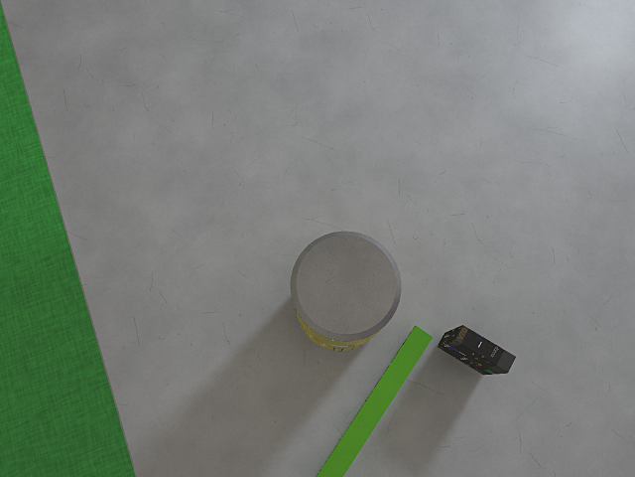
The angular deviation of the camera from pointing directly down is 15 deg.
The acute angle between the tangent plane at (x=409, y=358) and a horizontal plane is 0 deg.
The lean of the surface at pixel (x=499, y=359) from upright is 89 deg.
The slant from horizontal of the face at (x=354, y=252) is 0 deg.
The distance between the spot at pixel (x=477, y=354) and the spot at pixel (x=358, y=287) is 10.9 cm.
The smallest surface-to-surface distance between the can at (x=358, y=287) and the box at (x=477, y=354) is 5.1 cm.
